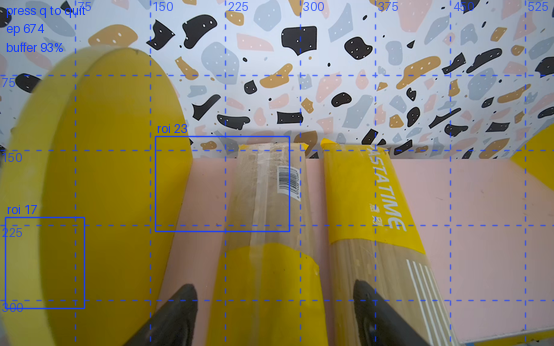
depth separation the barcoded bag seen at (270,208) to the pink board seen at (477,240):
4 cm
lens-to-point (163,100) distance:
17 cm
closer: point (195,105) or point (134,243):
point (134,243)
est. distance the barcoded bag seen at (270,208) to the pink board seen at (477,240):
22 cm
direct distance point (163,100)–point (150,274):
13 cm
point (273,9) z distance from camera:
30 cm
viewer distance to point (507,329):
15 cm
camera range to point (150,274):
14 cm
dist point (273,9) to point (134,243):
32 cm
